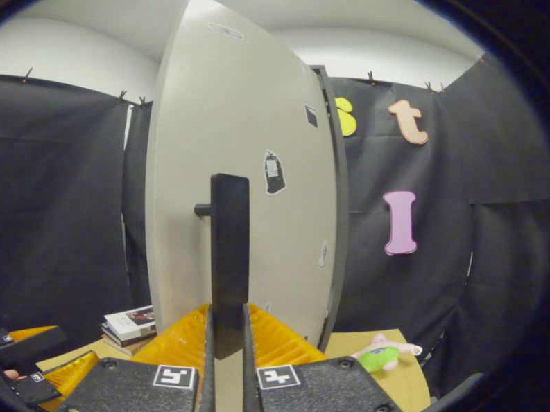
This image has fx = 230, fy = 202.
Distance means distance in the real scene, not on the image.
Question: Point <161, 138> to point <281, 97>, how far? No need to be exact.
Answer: approx. 21 centimeters

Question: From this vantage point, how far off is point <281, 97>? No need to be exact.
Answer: approx. 28 centimeters

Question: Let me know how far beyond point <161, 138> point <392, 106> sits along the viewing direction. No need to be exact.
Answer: approx. 80 centimeters

